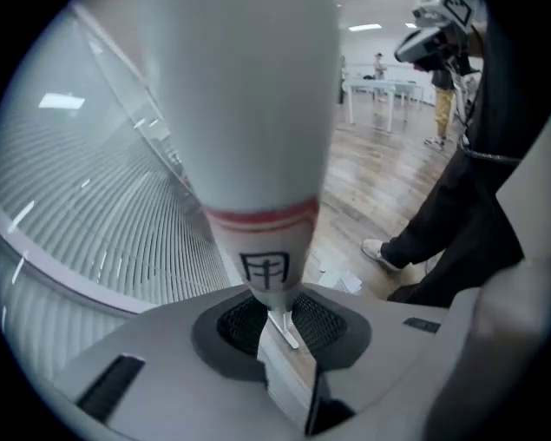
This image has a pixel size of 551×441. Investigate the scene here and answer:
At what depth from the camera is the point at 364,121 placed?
178.7cm

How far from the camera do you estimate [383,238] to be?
2.382ft

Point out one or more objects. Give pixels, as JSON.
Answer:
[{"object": "white pole", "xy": [251, 128]}]

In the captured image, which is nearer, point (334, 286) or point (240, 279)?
point (334, 286)

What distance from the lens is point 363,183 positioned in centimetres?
102.9

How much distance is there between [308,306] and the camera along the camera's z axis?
0.078m

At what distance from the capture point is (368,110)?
6.765 feet

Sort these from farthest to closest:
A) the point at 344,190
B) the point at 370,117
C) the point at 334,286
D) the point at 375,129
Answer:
the point at 370,117 > the point at 375,129 > the point at 344,190 > the point at 334,286

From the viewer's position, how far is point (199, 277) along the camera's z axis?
0.487 metres

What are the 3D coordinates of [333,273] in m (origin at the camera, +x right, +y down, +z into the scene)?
(0.351, 0.325, 0.723)

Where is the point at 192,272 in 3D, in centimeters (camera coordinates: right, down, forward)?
(-34.2, 21.2, 46.8)

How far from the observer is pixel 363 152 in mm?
1278

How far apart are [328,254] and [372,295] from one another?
0.363 metres

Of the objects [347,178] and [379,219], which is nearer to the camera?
[379,219]

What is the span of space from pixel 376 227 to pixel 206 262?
1.099m

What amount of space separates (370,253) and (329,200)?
1.732 ft

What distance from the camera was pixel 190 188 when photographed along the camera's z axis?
110.0 centimetres

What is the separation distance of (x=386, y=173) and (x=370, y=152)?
1.369 ft
